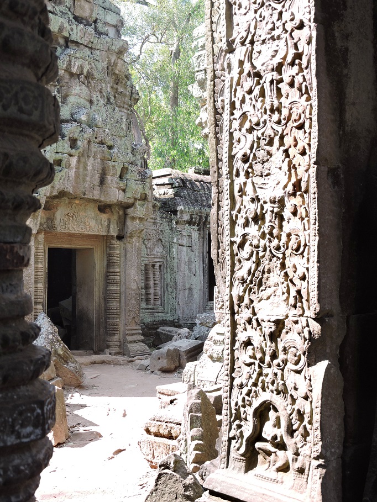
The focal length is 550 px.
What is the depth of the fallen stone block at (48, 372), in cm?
680.7
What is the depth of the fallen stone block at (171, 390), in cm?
569.5
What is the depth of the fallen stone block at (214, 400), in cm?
533.6
